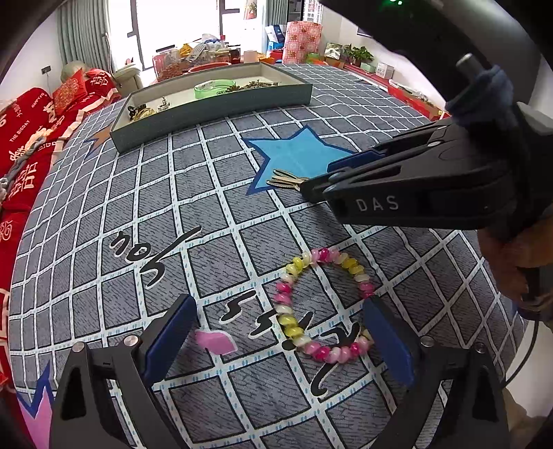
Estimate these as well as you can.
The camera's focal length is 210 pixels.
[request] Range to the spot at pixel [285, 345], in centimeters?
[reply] 10.7
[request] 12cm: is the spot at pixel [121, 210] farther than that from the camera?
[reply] Yes.
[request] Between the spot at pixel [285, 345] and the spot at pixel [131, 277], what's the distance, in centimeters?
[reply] 11.3
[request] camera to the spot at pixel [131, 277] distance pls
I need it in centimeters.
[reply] 12.3
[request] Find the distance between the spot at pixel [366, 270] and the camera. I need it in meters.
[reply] 0.135
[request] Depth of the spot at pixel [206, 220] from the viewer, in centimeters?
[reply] 15.2
